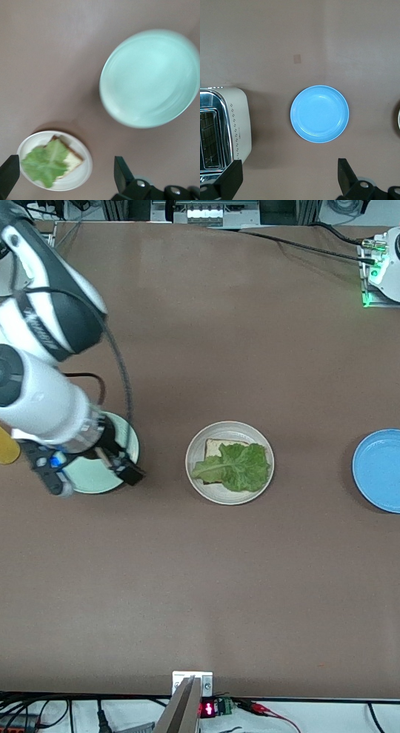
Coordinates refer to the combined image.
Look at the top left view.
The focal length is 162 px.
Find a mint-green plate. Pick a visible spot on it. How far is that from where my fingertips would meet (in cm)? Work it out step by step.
Where the fingertips would meet: at (68, 159), depth ≈ 16.4 cm
Mint-green plate: at (151, 79), depth ≈ 34.4 cm
Ahead = object depth - fingertip depth = 34.4 - 16.4 = 18.0 cm
Right of the fingertips ≈ 16.5 cm
Down from the fingertips ≈ -10.5 cm
Distance = √(ahead² + right² + down²) = √(18.0² + 16.5² + (-10.5)²) = 26.6 cm
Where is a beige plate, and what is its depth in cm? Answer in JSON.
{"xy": [79, 181], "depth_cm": 44.4}
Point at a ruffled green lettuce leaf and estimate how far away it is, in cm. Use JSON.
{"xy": [44, 163], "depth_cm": 42.8}
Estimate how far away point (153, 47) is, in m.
0.319
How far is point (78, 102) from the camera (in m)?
0.384
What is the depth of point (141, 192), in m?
0.095
